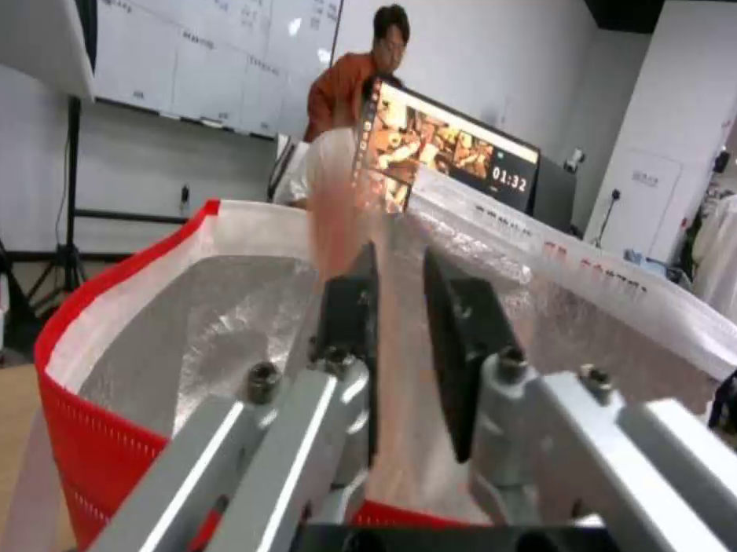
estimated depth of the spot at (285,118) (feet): 9.7
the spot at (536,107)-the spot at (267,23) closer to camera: spot at (267,23)
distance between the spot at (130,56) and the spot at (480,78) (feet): 11.1
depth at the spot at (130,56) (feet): 7.2
